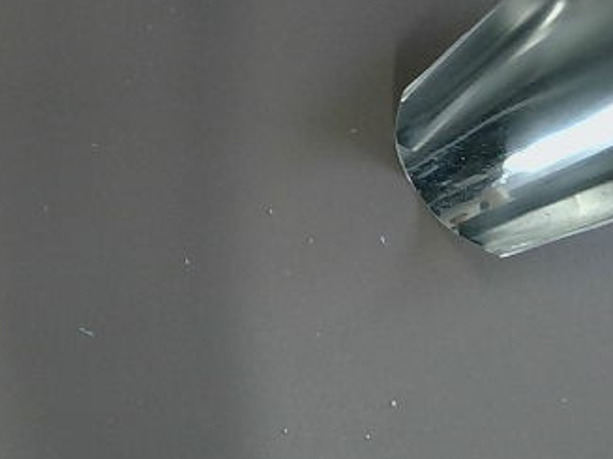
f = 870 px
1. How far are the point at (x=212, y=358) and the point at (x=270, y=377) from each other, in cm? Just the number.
2.3
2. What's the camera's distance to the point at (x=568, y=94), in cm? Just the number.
29.9
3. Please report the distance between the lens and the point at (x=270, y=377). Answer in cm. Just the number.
34.0
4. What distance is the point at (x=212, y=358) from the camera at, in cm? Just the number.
33.9
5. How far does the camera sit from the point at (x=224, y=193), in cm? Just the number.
33.0
